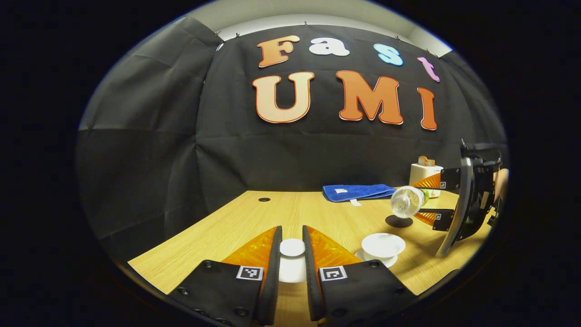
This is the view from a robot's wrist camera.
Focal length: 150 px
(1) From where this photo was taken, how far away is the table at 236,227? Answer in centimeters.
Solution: About 38 centimeters
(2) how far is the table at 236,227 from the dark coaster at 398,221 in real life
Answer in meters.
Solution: About 0.51 meters
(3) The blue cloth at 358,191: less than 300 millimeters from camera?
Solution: Nope
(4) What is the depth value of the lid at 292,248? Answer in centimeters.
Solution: About 10 centimeters
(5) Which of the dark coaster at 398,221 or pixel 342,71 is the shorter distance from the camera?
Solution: The dark coaster at 398,221
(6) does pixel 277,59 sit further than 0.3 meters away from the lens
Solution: Yep
